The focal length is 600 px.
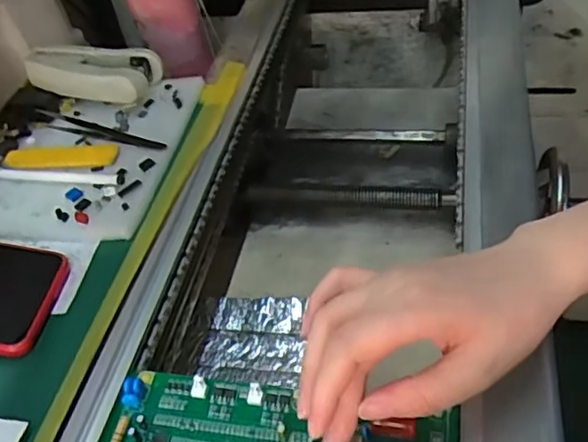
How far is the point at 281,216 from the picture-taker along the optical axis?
0.57 m

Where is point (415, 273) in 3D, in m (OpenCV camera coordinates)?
(0.054, 0.023, 0.266)

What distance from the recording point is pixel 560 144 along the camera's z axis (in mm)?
815

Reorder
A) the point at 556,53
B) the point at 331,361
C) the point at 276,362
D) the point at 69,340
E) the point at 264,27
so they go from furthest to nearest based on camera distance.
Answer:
the point at 556,53 > the point at 264,27 > the point at 276,362 > the point at 69,340 > the point at 331,361

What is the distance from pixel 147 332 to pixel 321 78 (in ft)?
1.56

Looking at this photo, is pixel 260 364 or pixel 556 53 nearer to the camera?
pixel 260 364

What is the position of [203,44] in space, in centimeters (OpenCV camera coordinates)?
(-9.7, -18.9, 64.6)

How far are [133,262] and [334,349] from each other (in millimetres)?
204

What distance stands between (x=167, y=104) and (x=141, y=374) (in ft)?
0.81

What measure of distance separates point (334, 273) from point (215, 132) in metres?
0.22

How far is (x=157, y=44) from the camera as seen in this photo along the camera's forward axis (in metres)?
0.62

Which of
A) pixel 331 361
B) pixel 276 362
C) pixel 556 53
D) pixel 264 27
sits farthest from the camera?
pixel 556 53

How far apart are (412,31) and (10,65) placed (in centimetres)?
45.3

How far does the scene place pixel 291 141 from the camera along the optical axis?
60.6cm

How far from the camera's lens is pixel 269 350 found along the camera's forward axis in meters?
0.47

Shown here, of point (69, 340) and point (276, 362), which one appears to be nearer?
point (69, 340)

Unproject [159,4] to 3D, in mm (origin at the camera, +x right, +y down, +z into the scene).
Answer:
(-132, -211, 588)

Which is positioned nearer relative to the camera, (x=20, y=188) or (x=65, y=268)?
(x=65, y=268)

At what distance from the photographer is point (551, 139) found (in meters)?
0.81

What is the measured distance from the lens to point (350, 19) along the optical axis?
2.421ft

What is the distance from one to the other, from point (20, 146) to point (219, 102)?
16.9cm

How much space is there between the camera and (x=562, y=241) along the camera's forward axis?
0.958ft

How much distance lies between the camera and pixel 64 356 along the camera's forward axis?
365 millimetres
